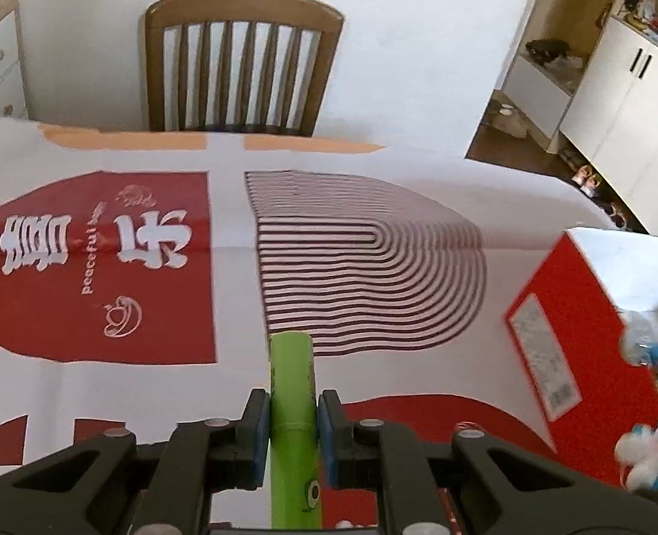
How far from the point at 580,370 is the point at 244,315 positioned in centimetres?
25.4

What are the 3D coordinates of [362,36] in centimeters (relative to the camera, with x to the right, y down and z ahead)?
(9.4, -59.0, 106.4)

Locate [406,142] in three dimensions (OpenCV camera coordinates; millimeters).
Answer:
(239, -382, 1352)

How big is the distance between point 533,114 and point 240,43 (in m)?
2.287

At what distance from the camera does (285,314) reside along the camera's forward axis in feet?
1.109

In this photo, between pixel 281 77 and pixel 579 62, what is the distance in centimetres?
228.5

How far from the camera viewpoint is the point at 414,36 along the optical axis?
3.577ft

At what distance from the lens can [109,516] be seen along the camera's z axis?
2.64 inches

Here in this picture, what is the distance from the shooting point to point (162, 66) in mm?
919

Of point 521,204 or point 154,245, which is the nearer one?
point 154,245

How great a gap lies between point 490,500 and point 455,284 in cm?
34.5

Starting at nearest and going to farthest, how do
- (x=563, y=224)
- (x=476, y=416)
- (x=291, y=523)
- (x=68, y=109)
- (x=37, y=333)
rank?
(x=291, y=523) → (x=37, y=333) → (x=476, y=416) → (x=563, y=224) → (x=68, y=109)

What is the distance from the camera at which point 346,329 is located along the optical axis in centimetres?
33.9

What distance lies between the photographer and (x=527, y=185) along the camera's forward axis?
57.2 cm

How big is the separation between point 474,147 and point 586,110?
2.405ft

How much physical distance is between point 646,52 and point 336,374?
243.5 cm

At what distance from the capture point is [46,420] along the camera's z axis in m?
0.234

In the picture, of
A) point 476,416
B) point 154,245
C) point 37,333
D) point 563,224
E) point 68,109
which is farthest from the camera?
point 68,109

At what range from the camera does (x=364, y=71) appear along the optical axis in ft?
3.743

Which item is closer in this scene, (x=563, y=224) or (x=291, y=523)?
(x=291, y=523)

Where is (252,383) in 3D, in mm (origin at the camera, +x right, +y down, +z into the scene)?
(-51, 77, 296)

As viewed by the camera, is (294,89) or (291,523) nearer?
(291,523)

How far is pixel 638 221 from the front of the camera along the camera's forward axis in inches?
77.21
